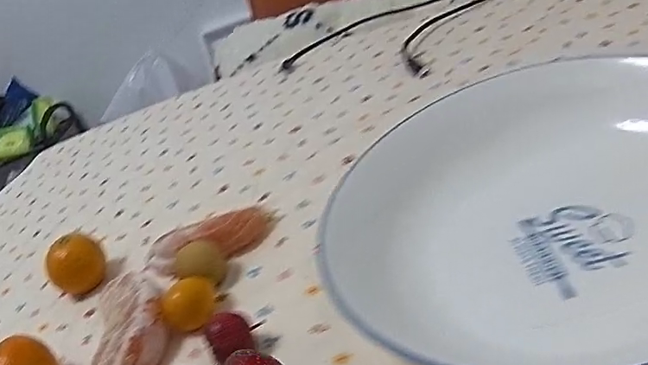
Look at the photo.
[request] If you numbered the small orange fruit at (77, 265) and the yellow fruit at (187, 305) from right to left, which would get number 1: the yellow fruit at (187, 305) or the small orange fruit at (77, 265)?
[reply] the yellow fruit
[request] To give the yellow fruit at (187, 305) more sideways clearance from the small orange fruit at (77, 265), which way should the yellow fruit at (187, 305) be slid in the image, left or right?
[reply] right
